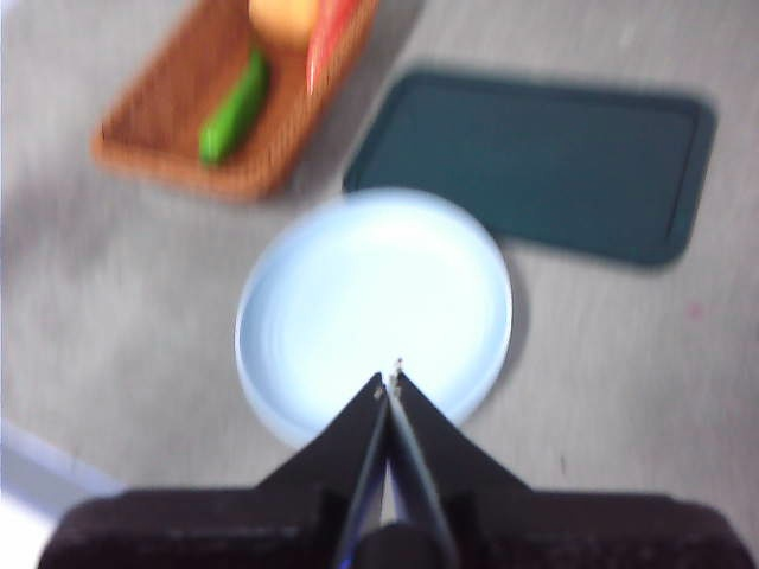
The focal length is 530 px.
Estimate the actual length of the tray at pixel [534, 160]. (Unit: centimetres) 26.7
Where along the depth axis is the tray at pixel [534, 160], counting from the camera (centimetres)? 42.7
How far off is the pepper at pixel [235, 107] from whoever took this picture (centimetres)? 48.3
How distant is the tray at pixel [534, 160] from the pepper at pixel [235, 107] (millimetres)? 267
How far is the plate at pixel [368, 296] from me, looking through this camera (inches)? 16.1
